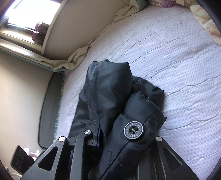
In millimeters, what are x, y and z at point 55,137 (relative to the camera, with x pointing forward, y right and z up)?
(787, -651, -518)

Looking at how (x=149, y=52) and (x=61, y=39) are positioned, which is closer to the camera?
(x=149, y=52)

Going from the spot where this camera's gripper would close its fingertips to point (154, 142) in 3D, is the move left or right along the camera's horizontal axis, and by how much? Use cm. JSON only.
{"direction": "right", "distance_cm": 4.3}

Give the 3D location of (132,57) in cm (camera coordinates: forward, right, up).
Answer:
(26.8, 7.9, 13.0)

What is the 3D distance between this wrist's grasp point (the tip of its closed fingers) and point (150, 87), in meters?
0.107

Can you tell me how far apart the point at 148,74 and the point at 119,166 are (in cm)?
21.1

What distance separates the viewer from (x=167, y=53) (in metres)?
0.167

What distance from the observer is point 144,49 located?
23.0 cm

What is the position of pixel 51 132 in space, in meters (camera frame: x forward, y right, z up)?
(0.785, -0.701, -0.464)

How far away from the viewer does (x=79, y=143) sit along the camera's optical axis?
6.4 centimetres

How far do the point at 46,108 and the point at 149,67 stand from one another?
1.138m

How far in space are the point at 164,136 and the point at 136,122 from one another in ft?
0.404

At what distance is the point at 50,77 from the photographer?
3.331 feet

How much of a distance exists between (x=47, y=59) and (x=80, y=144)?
43.49 inches

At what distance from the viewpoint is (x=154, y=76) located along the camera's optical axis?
0.616 feet

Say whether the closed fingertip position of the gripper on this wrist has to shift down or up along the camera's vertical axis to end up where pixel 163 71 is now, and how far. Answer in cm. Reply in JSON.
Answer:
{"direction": "up", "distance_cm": 9.2}

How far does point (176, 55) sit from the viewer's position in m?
0.146

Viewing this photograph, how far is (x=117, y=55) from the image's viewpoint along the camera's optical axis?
0.342 meters

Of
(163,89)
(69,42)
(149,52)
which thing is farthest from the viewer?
(69,42)

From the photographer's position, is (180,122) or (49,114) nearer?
(180,122)

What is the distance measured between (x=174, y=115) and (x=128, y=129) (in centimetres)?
12.8

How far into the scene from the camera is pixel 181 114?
0.383 feet

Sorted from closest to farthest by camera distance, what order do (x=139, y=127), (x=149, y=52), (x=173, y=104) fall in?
(x=139, y=127) → (x=173, y=104) → (x=149, y=52)

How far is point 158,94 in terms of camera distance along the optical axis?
14.9cm

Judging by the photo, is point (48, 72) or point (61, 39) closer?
point (61, 39)

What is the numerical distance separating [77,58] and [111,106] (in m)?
0.861

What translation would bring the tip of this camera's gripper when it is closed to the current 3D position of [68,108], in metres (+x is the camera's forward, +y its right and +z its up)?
(0.502, -0.326, -0.070)
